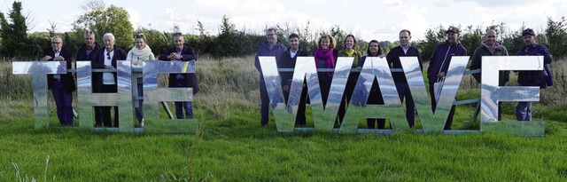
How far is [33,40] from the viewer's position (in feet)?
94.9

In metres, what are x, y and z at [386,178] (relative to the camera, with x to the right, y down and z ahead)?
(1.02, 0.86, 4.57)

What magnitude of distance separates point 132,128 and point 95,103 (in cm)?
73

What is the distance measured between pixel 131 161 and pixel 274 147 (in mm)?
1826

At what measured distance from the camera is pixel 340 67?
7.07m

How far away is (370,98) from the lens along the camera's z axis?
763cm

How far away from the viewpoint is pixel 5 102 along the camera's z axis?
11367 millimetres

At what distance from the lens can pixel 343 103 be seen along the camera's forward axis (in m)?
7.77

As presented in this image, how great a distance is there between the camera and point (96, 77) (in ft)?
25.4

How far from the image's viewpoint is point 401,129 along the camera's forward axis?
6965 millimetres

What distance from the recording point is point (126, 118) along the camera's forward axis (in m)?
7.34

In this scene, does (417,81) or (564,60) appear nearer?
(417,81)

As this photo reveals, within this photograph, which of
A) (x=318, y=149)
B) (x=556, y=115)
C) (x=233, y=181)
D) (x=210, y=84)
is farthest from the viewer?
(x=210, y=84)

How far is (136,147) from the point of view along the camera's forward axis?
19.8 ft

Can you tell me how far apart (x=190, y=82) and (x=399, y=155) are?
4114 mm

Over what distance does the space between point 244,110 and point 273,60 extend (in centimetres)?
293

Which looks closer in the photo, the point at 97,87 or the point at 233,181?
the point at 233,181

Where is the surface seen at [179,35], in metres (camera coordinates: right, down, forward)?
(-1.78, -0.94, 7.91)

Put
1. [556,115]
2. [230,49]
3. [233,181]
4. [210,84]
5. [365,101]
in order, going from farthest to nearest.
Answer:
[230,49], [210,84], [556,115], [365,101], [233,181]

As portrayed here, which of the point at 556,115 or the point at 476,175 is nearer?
the point at 476,175

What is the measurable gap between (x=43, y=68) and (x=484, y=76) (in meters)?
6.85

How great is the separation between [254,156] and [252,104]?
514cm

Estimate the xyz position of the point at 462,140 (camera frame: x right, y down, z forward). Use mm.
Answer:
(2433, 673, 6277)
